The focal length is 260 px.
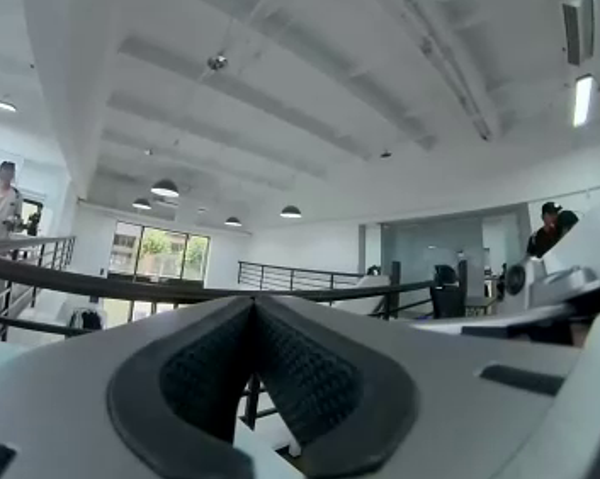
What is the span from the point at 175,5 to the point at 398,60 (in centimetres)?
291.3

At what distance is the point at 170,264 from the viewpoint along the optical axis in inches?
265.17

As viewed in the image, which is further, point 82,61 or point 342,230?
point 342,230

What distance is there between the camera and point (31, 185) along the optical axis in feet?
10.691

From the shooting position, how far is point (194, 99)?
372.5 centimetres

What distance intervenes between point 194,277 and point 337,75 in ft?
21.274

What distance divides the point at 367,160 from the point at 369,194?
862 mm

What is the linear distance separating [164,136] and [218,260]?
386.3 cm

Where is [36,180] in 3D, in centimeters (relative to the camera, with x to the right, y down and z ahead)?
(-507.2, -84.6, 331.6)

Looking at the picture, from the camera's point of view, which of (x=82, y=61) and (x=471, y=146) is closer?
(x=82, y=61)

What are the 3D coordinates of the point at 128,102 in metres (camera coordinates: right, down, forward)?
(-3.116, -2.403, 3.533)

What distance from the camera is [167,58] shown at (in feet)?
8.773

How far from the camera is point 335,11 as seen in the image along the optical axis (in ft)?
6.754

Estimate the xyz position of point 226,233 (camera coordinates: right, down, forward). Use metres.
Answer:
(-2.162, -0.133, 7.472)

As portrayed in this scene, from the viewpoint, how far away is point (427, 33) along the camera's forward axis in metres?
1.978

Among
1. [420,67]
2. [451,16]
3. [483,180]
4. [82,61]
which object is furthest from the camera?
[483,180]

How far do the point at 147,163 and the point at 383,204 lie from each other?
611.4cm

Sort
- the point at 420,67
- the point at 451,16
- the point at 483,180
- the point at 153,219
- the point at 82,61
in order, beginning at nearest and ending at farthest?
the point at 82,61 < the point at 451,16 < the point at 420,67 < the point at 483,180 < the point at 153,219

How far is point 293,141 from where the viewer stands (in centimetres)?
540.0

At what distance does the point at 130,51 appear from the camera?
2.331 meters

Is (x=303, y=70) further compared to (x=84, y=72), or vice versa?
(x=303, y=70)

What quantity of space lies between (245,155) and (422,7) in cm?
481.1

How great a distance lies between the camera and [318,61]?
2.740 m
